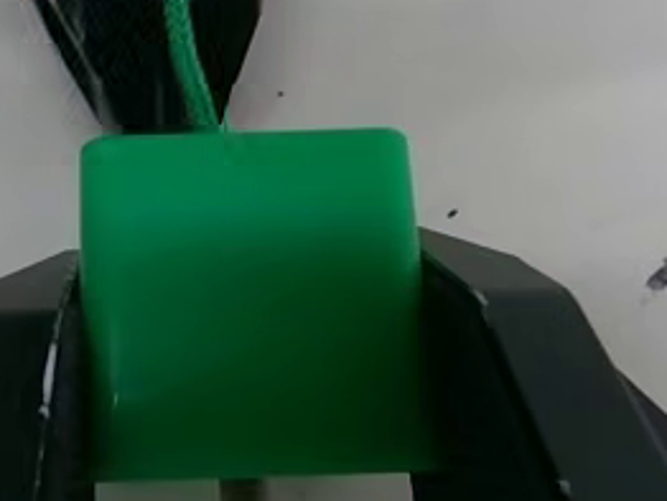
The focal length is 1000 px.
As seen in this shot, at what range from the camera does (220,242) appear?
0.264ft

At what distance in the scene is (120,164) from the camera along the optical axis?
0.081 meters

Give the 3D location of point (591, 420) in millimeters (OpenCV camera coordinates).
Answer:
(16, 11, 68)

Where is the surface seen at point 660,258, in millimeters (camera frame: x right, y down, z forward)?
(35, 1, 117)

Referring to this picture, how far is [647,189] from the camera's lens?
4.67 inches

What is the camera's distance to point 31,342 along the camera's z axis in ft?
0.227

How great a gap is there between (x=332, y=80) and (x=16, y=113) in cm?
3.5

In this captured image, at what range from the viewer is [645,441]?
0.068 m

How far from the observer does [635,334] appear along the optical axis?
0.376 feet

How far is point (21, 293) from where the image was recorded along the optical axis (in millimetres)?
77

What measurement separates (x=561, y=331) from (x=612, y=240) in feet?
0.148

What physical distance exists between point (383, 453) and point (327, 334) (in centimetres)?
1.0

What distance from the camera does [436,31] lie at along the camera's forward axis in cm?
11.6

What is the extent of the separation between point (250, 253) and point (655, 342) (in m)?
0.054

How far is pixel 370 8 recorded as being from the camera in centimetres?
11.4

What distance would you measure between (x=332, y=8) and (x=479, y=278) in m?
0.045

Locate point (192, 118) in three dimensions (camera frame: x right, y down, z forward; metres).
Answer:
(-0.013, -0.013, 0.094)
